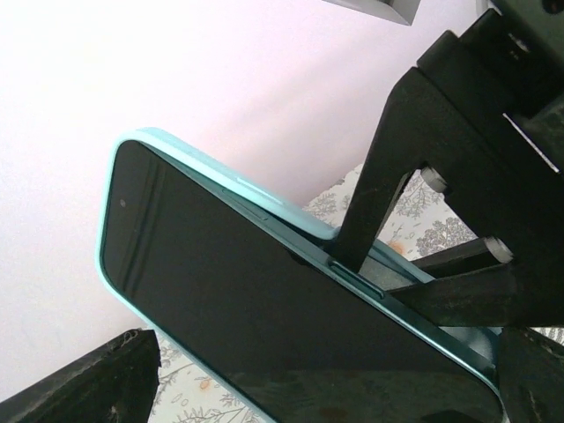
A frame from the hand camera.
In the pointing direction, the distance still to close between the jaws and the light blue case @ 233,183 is 0.040m.
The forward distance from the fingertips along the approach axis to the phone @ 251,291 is 0.028m.
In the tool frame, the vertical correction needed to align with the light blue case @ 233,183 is 0.028m up.
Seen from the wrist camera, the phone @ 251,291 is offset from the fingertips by 0.024m to the left.
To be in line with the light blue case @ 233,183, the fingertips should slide 0.029m to the left.
